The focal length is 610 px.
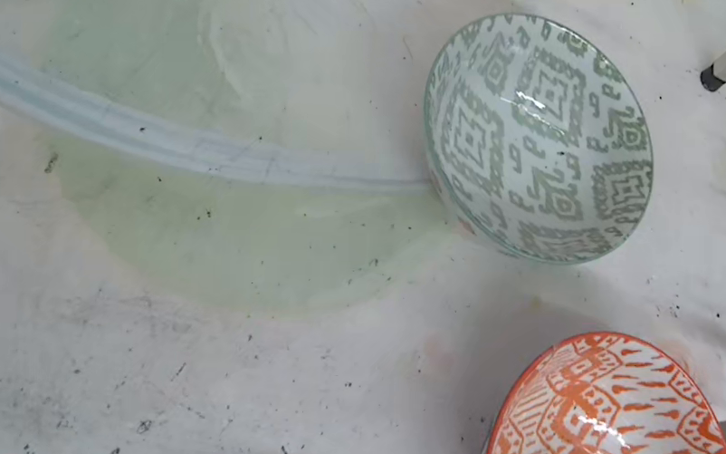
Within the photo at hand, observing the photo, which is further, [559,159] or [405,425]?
[559,159]

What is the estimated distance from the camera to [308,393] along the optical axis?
0.272m

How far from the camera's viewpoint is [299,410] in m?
0.269

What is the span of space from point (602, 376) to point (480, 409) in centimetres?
5.8

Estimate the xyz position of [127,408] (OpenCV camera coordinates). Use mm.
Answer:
(-81, 61, 259)

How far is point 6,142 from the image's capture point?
278 millimetres

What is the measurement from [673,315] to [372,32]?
0.728 ft

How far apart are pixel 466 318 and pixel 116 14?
203mm

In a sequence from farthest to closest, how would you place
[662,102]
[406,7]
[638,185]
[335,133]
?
[662,102]
[406,7]
[335,133]
[638,185]

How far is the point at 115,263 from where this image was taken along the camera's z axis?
0.273 meters

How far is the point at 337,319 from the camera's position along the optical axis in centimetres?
28.2

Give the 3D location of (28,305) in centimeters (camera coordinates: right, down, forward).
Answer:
(-11.6, 2.5, 26.3)

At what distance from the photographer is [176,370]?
0.266m

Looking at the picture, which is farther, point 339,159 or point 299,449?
point 339,159

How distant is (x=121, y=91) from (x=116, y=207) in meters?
0.049

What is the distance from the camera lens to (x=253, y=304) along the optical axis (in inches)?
10.94

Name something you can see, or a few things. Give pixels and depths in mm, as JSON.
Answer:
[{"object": "grey-green", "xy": [539, 137], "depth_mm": 317}]

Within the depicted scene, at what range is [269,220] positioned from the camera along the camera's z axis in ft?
0.948
